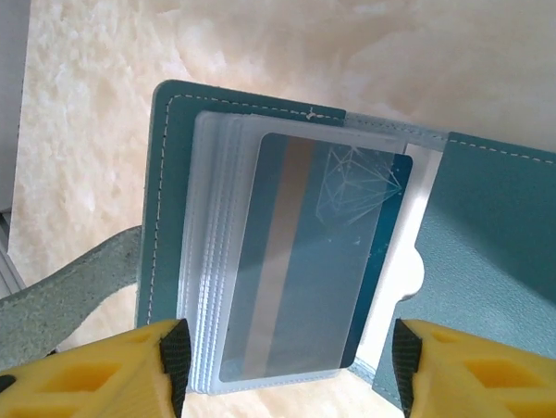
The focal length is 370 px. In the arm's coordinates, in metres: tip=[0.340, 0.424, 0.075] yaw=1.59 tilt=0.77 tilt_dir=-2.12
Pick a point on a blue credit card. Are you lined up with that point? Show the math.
Blue credit card: at (308, 260)
Going straight down, the gripper lands at: (383, 286)
Error right in the picture ≈ -0.012 m
Error up in the picture ≈ 0.013 m
Picture right, in the arm's axes = (cos(yaw), sin(yaw)) = (cos(1.59), sin(1.59)) = (-0.019, 1.000)
Picture up, in the arm's axes = (-sin(yaw), cos(yaw)) = (-1.000, -0.019)
Move = error right × picture right + error up × picture up = -0.012 × (-0.019, 1.000) + 0.013 × (-1.000, -0.019) = (-0.013, -0.012) m
Target = tip + move = (0.340, 0.424) + (-0.013, -0.012) = (0.327, 0.412) m
Distance to move = √((-0.013)² + (-0.012)²) = 0.018 m
Lined up (within 0.02 m)? 0.018 < 0.02, so yes
